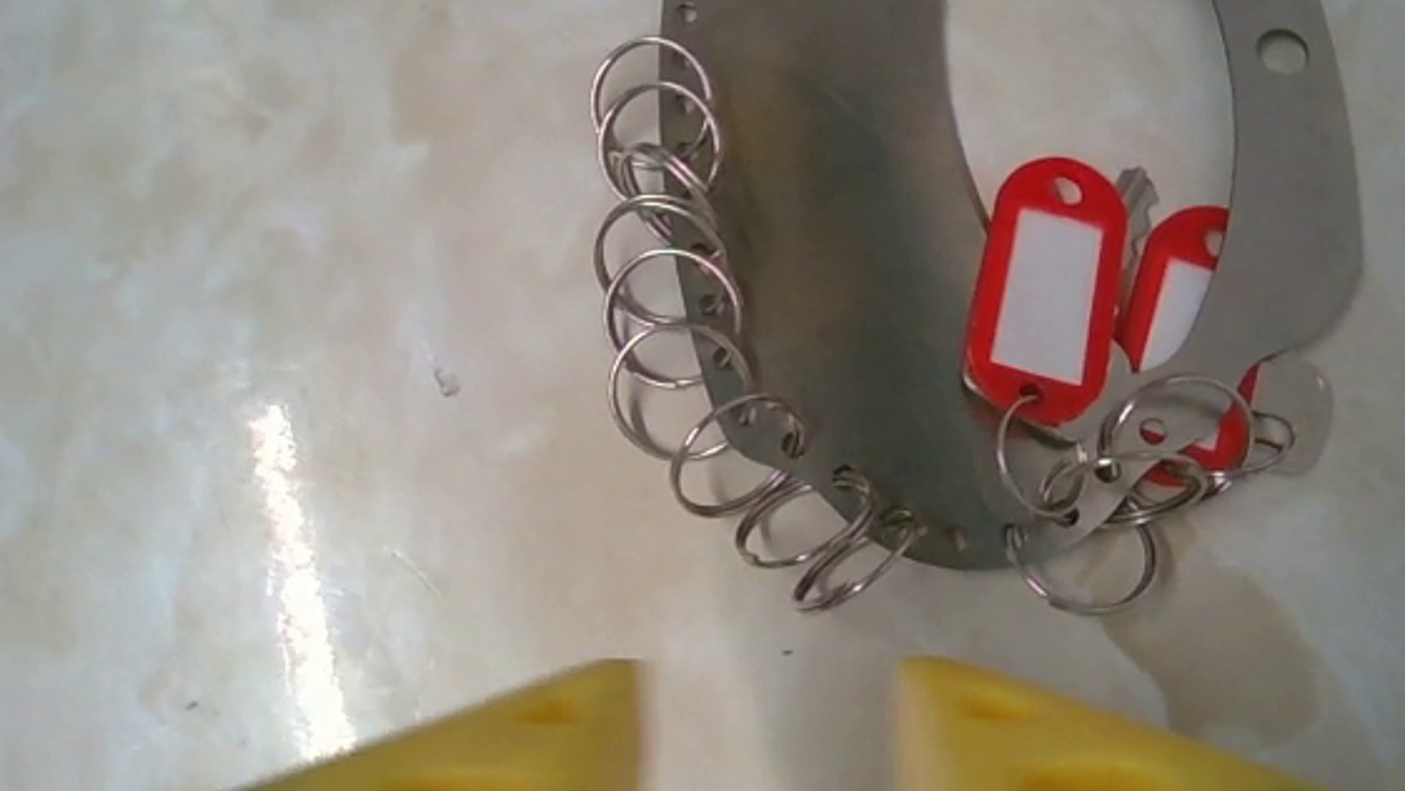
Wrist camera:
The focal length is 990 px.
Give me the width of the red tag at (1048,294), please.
That'd be about 2.2 cm.
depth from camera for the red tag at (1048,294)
About 15.9 cm.
